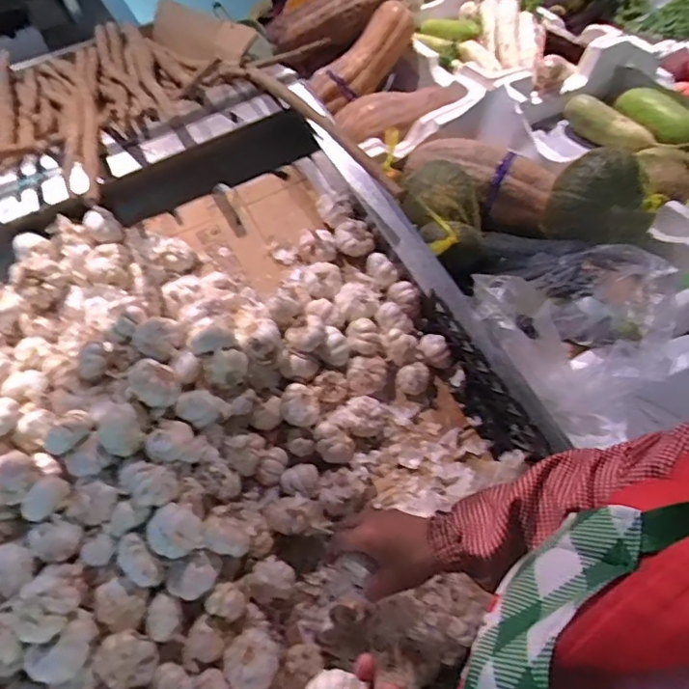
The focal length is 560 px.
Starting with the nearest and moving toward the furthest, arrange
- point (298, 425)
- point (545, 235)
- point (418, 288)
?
point (298, 425) → point (418, 288) → point (545, 235)

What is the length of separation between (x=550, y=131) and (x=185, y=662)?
1.273 m

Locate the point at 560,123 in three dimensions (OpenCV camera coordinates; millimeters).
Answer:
(496, -510, 1283)

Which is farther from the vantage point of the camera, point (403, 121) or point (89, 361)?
point (403, 121)

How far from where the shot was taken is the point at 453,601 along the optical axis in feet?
2.155

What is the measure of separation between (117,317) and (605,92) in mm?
1182

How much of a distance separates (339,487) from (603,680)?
0.459 metres

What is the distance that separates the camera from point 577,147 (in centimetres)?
128.8

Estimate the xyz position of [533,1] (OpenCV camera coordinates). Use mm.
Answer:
(482, -877, 1426)

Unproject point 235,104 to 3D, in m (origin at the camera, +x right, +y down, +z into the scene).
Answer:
(-0.176, -0.389, 0.904)

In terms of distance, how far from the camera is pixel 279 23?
51.73 inches

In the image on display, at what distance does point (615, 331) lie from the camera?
79.6cm

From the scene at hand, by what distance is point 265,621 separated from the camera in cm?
64.6

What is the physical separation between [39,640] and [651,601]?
583 millimetres

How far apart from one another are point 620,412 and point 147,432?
0.590m

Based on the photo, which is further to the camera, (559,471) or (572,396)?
(572,396)

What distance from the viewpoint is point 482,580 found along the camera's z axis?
492 mm

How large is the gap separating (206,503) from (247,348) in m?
0.192

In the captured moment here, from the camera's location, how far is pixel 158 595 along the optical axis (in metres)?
0.608

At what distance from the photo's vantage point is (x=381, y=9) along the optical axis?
4.082ft

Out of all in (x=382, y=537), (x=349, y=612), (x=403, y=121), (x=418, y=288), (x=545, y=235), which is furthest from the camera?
(x=403, y=121)

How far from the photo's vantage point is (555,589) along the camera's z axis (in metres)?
0.309

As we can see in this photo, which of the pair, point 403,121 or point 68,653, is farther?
point 403,121
